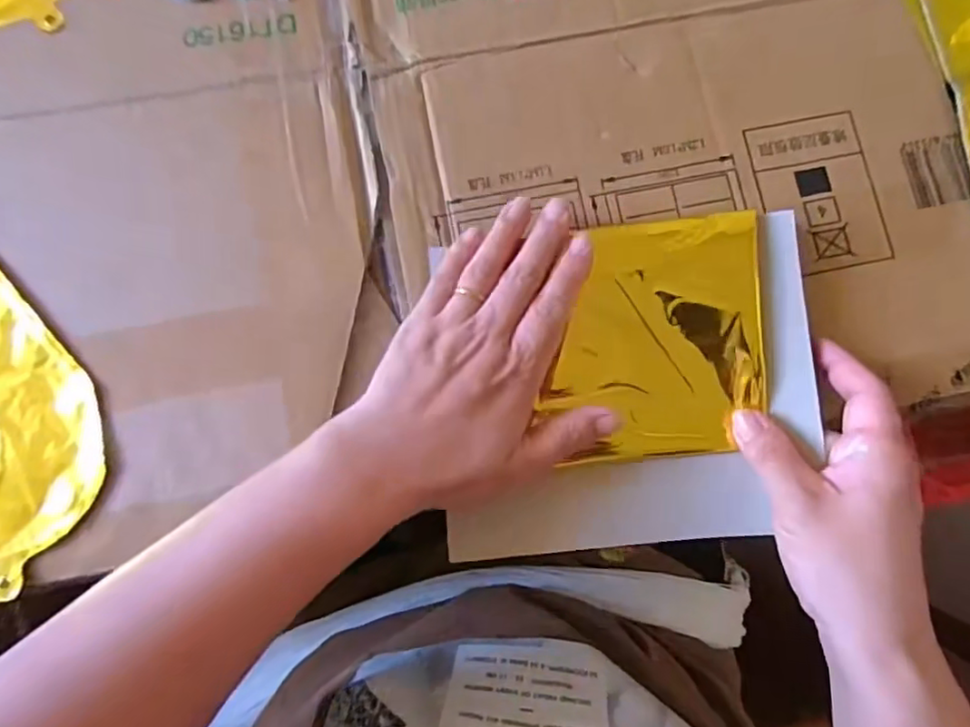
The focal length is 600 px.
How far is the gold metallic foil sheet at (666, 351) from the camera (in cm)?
31.1
